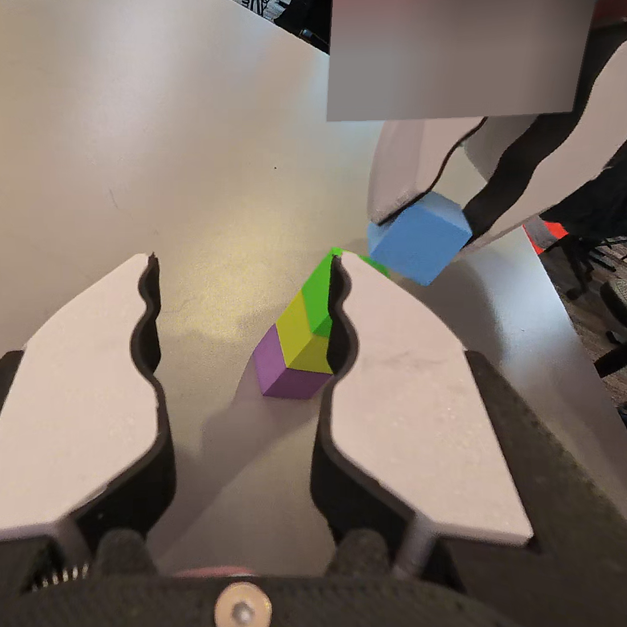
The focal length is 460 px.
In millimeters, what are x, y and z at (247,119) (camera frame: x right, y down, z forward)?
(-64, -179, 409)

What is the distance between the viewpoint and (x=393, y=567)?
0.071 metres

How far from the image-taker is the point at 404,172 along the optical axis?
0.149 m

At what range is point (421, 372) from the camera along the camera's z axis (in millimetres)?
90

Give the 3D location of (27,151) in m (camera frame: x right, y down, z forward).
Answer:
(-0.163, -0.093, 0.236)

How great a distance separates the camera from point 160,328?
0.208 meters

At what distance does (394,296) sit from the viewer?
0.110 meters

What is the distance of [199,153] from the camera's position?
0.329 meters

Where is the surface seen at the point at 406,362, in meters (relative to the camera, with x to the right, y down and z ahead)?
(0.017, 0.009, 0.092)

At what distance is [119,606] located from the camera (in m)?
0.048

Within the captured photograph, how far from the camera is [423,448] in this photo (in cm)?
7.6

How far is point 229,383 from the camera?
20.9 cm
